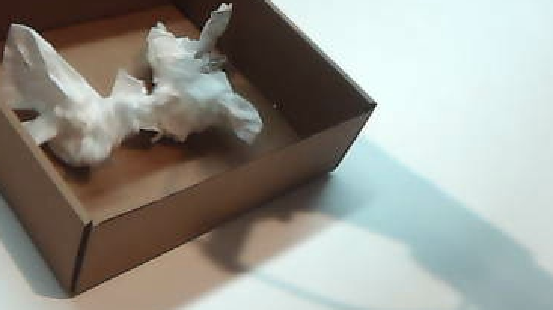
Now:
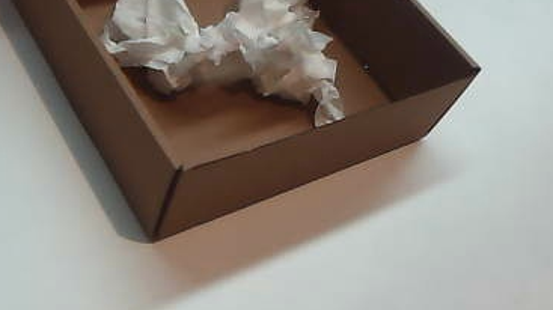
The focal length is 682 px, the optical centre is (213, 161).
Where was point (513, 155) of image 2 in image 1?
[417, 181]
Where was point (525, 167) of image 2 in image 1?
[429, 192]
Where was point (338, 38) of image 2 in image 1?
[248, 80]
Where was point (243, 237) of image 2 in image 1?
[162, 283]
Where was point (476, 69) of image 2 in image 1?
[373, 105]
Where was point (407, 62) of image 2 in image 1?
[311, 100]
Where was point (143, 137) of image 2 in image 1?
[53, 195]
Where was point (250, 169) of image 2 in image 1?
[163, 217]
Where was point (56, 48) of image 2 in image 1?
out of view
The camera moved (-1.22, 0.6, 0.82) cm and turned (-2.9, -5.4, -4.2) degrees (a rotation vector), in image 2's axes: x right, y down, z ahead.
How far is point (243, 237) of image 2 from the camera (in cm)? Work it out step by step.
Same point in image 1: (162, 283)
Lens distortion: small
With the camera's turn undone = (162, 283) rotated by (2.9, 5.4, 4.2) degrees = (219, 246)
Parallax in x = 219 - 243 = -24 px
Pixels from centre = 219 - 213 = 6 px
Depth = (focal length * move right - pixels from centre * move ahead) / parallax = (682 * (-1.22) - 6 * 0.82) / (-24) = (-832.04 - 4.92) / (-24) = -836.96 / (-24) = 34.9 cm
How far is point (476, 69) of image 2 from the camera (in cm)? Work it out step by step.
Same point in image 1: (373, 105)
Lens distortion: small
With the camera's turn undone = (373, 105) rotated by (2.9, 5.4, 4.2) degrees = (449, 83)
Parallax in x = 449 - 476 = -27 px
Pixels from centre = 449 - 213 = 236 px
Depth = (focal length * move right - pixels from centre * move ahead) / parallax = (682 * (-1.22) - 236 * 0.82) / (-27) = (-832.04 - 193.52) / (-27) = -1025.56 / (-27) = 38.0 cm
